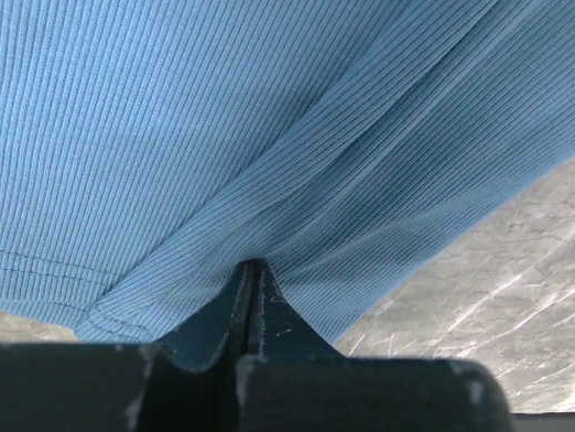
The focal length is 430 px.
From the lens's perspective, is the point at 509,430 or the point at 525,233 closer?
the point at 509,430

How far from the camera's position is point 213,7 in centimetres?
9.5

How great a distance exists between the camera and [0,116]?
10.7cm

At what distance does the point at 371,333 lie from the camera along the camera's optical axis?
0.187 meters

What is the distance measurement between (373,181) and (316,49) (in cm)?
4.2

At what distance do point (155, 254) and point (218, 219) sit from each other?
26 mm

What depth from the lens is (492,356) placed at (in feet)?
0.678

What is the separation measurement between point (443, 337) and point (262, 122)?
13.4cm

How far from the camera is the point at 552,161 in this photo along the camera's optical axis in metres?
0.131

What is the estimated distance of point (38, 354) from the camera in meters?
0.033

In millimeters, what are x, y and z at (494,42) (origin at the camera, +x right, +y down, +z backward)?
(50, -42, -105)

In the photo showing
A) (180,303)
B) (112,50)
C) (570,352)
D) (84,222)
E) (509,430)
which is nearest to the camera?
(509,430)

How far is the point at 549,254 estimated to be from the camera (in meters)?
0.162

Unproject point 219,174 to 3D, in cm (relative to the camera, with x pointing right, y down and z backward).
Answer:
(-1.9, -1.2, -12.3)

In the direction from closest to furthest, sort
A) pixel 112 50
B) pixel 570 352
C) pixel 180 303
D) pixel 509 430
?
pixel 509 430, pixel 112 50, pixel 180 303, pixel 570 352

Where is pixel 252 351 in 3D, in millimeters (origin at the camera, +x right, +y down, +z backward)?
(-6, 24, -77)

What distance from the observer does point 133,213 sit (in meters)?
0.129

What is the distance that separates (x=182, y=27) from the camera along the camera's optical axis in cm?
9.8

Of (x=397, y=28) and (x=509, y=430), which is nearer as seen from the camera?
(x=509, y=430)

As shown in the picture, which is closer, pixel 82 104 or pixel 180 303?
pixel 82 104

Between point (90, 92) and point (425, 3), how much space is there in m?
0.082

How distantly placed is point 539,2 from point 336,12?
1.84 inches

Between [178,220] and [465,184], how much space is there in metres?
0.087
